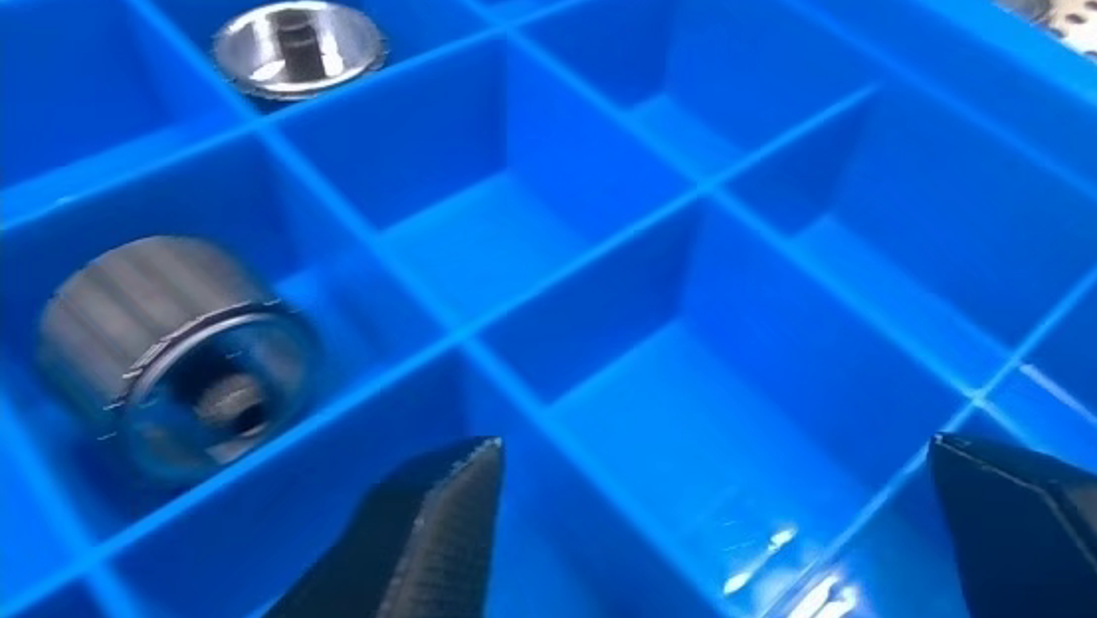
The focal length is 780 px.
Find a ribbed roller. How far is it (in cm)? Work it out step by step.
Location: (171, 349)
Edge pixels: (101, 438), (245, 269)
Size in pixels = √((245 - 101)² + (438 - 269)²) = 222 px
True size ≈ 3.5 cm
Distance = focal length · true size / size in pixels = 780 · 3.5 / 222 = 12.3 cm
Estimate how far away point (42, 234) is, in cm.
12.6
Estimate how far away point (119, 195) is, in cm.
13.1
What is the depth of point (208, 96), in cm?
15.3
